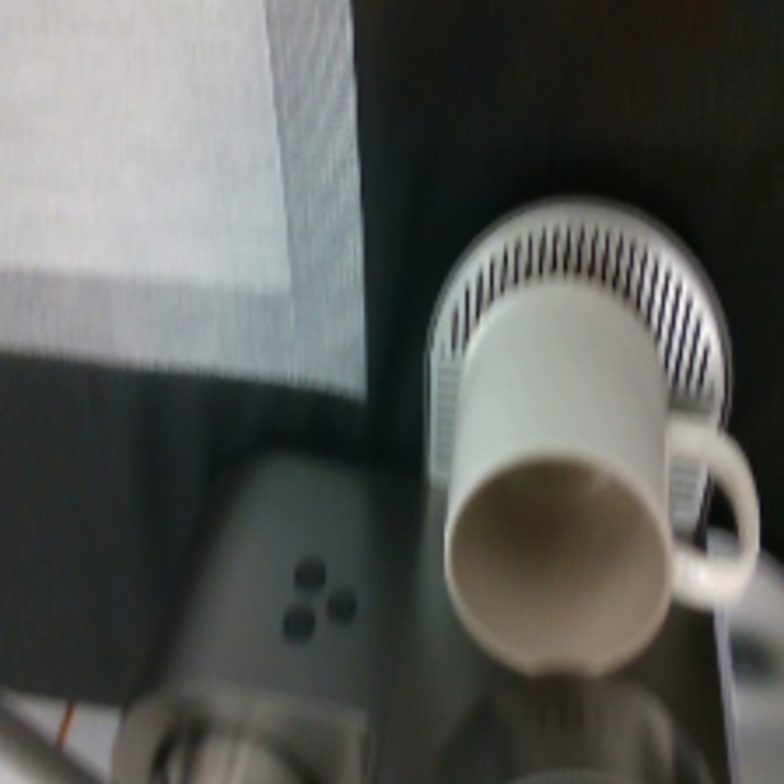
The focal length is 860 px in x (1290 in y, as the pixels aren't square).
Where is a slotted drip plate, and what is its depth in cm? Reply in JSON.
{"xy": [621, 250], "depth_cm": 39.5}
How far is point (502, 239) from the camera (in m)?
0.403
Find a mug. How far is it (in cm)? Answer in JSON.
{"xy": [561, 554], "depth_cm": 42.4}
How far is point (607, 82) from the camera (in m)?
0.387
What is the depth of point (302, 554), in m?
0.446
